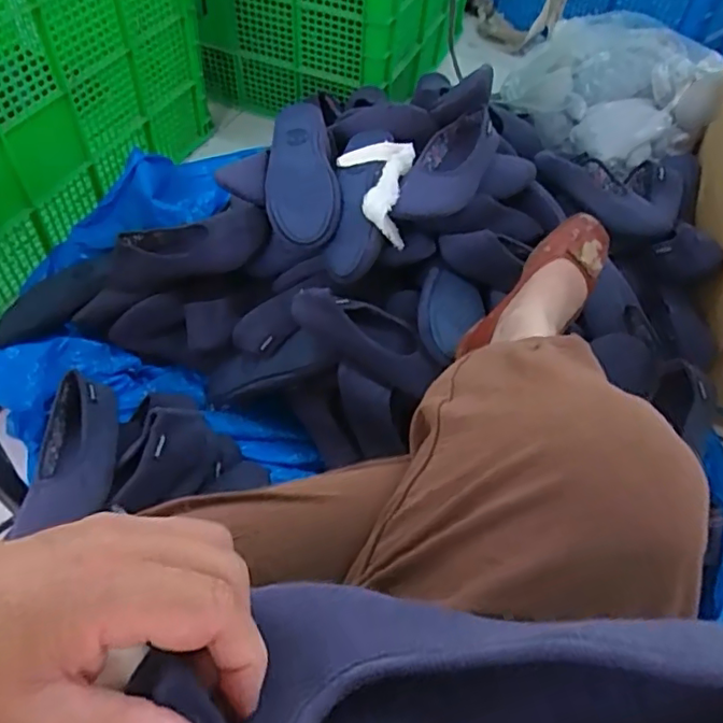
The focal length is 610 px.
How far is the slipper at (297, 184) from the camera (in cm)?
87.4
